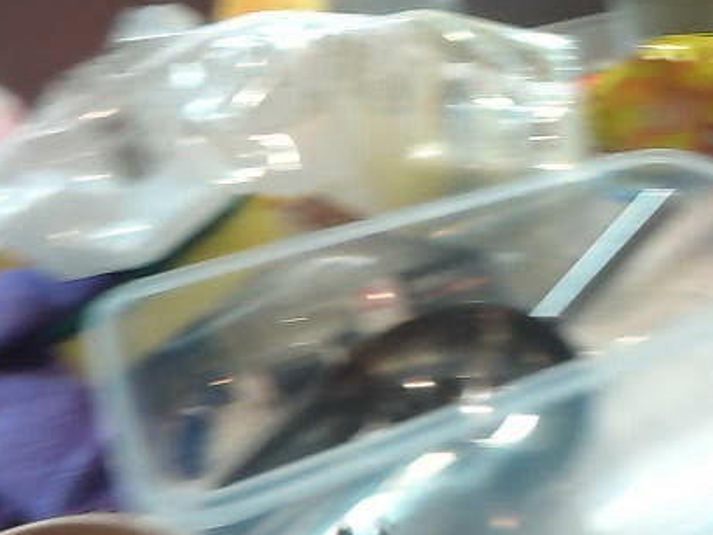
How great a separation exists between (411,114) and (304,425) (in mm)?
150

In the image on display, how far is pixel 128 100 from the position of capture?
37.8 centimetres

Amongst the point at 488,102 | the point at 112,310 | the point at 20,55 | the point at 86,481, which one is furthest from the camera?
the point at 20,55

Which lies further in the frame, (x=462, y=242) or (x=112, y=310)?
(x=462, y=242)

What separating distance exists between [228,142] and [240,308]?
7.1 cm

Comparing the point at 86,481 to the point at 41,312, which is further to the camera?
the point at 41,312

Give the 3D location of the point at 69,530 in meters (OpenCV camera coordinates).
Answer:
(-0.070, 0.065, 0.207)

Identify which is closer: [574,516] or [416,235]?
[574,516]

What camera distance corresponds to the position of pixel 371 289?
1.222 feet

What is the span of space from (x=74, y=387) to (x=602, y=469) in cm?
23.8

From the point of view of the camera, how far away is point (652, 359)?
9.79 inches

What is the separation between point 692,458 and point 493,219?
0.14 meters

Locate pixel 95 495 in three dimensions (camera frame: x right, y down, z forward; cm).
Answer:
(-10.5, 9.2, 33.9)

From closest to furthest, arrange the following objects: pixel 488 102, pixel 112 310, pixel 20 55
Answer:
pixel 112 310
pixel 488 102
pixel 20 55

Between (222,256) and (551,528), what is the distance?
185mm

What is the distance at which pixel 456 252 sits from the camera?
0.37 m

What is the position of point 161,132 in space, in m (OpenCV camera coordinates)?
(-0.087, -0.061, 0.367)

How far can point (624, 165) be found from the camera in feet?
1.22

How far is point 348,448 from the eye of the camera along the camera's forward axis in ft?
0.73

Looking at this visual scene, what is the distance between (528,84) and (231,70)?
0.484 ft

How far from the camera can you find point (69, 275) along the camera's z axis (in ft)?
1.21

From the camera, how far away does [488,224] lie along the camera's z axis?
36.8cm

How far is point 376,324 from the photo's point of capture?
0.39 metres
